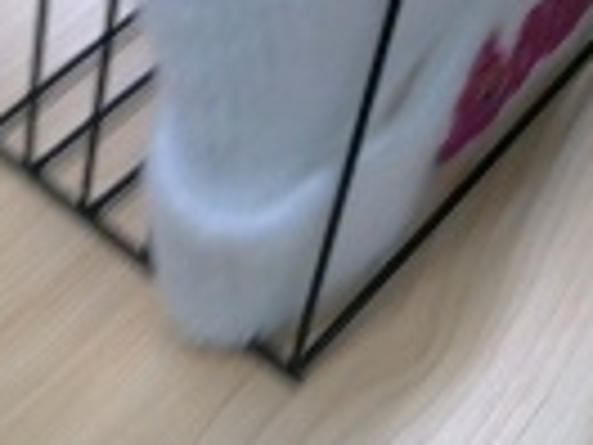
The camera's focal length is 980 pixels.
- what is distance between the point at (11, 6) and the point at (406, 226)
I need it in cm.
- 20.3 centimeters or so.
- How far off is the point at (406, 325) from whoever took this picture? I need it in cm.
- 30.0 centimeters or so.
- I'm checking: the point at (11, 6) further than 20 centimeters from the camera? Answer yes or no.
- yes
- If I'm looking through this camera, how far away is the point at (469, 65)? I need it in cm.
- Roughly 28.8 centimeters from the viewpoint.
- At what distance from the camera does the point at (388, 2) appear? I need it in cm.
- Its depth is about 22.9 centimeters.
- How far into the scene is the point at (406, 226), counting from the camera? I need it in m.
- 0.320 meters or so.
